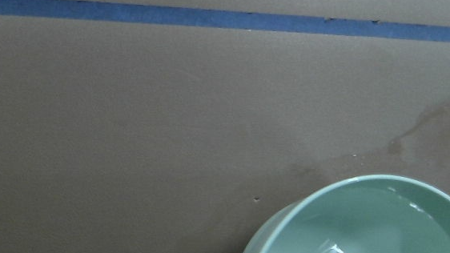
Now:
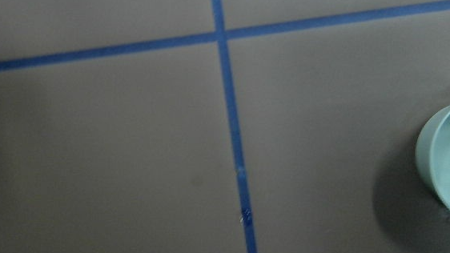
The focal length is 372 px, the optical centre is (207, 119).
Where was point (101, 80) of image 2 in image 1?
out of view
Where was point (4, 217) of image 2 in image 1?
out of view
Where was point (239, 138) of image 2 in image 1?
out of view
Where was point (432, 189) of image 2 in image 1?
out of view
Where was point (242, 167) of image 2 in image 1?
out of view
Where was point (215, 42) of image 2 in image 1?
out of view
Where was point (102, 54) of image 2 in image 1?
out of view
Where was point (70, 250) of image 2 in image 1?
out of view
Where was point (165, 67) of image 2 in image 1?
out of view
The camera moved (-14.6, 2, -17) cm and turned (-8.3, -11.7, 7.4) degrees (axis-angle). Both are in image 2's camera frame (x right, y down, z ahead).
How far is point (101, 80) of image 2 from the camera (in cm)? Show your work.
Match in image 1: out of view, so can't triangulate
Depth ~ 35.6 cm
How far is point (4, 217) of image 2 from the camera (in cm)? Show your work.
Match in image 1: out of view, so can't triangulate
Depth ~ 36.1 cm
